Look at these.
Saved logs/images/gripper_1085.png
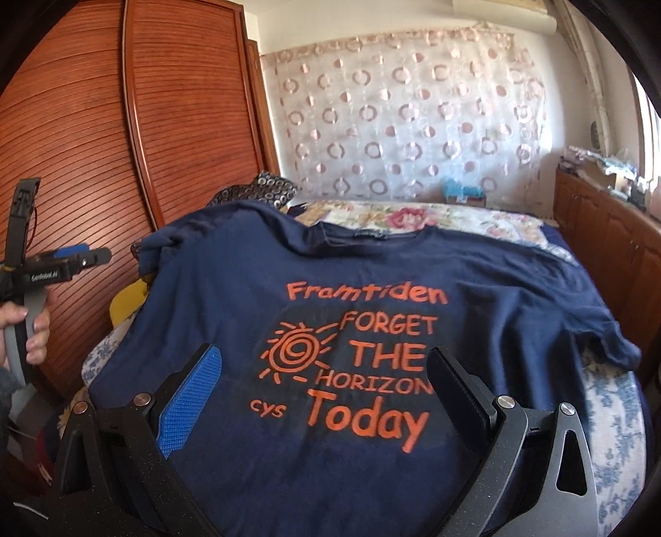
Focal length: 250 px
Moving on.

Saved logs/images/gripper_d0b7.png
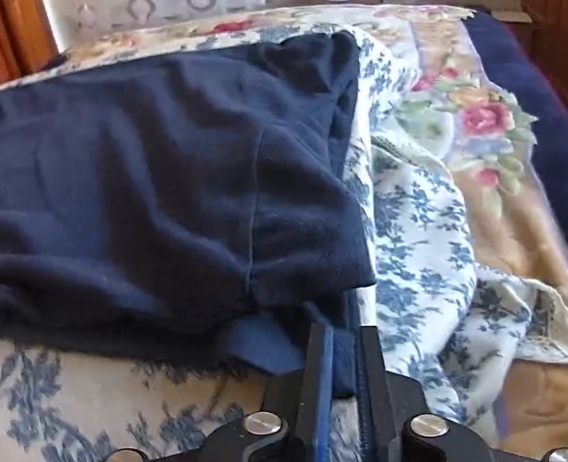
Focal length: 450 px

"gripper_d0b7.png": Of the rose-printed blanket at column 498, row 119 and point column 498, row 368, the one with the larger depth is the rose-printed blanket at column 498, row 119.
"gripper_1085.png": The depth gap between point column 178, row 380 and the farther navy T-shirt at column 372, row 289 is 219 millimetres.
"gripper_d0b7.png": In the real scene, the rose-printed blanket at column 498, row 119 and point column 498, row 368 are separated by 548 millimetres, point to point.
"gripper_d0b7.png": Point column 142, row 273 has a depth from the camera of 194 millimetres.
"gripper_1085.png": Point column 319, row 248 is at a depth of 391 millimetres.
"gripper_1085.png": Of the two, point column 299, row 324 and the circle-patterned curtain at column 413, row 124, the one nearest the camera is point column 299, row 324.
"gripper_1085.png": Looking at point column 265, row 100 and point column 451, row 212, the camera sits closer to point column 451, row 212.
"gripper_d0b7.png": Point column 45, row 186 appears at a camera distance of 284 millimetres.
